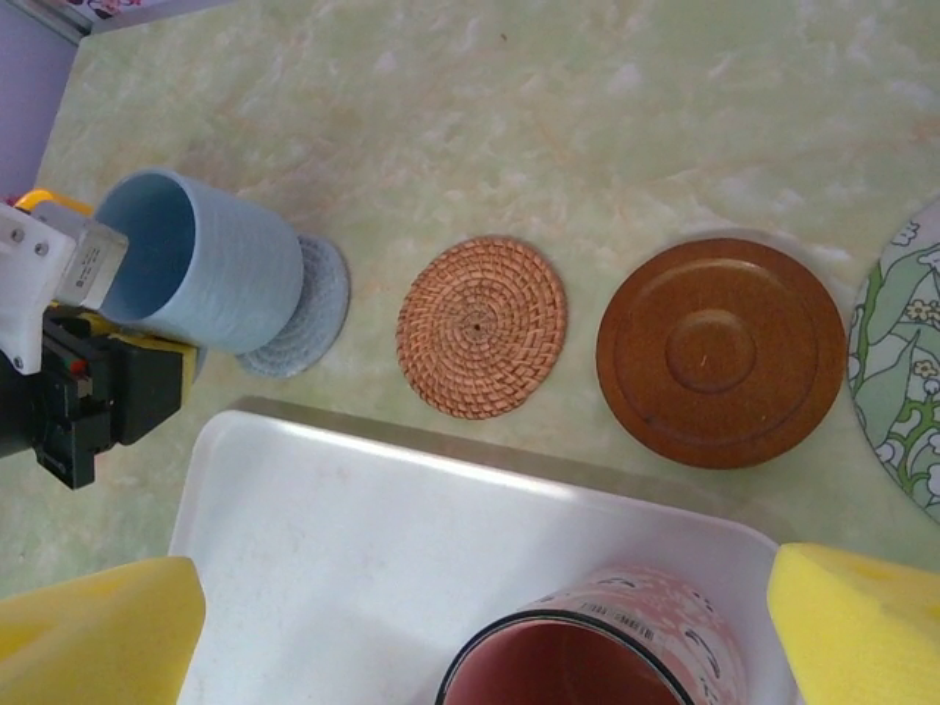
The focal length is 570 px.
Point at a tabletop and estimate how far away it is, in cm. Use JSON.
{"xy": [588, 119], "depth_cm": 33.2}
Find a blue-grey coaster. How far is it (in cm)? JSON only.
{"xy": [316, 309], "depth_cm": 38.8}
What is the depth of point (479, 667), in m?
0.188
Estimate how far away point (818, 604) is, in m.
0.081
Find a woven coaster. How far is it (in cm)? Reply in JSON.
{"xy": [481, 328], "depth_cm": 33.0}
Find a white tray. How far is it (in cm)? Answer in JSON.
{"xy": [384, 545], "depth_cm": 33.2}
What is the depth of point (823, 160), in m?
0.271
